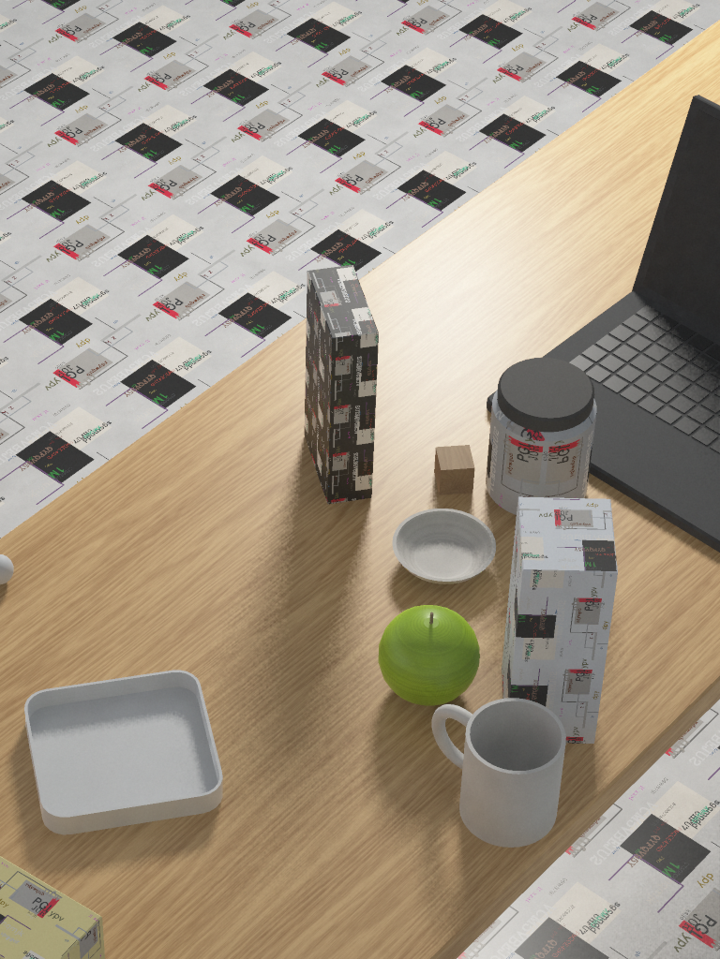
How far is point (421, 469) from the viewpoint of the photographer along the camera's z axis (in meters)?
2.122

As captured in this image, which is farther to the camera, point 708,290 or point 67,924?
point 708,290

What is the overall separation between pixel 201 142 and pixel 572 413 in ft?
5.959

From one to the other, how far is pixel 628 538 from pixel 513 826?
33.6 cm

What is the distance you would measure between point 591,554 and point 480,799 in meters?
0.190

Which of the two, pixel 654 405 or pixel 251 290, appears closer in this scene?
pixel 654 405

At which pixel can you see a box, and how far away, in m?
(561, 609), 1.810 m

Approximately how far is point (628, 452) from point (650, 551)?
104mm

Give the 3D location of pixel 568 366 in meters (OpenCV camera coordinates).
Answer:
(0.167, -0.090, 2.052)

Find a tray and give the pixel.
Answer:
(123, 752)

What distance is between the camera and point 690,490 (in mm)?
2096

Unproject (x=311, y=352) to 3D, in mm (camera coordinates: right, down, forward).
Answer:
(-39, -102, 2059)

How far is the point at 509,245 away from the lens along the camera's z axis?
2343mm

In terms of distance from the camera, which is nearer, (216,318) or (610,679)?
(610,679)

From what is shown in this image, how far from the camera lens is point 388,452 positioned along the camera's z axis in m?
2.136

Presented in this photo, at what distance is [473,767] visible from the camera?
1801 mm

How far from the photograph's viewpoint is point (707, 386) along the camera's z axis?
2189 millimetres

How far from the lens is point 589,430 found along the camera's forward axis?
2.033 metres

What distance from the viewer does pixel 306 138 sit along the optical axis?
3744 mm
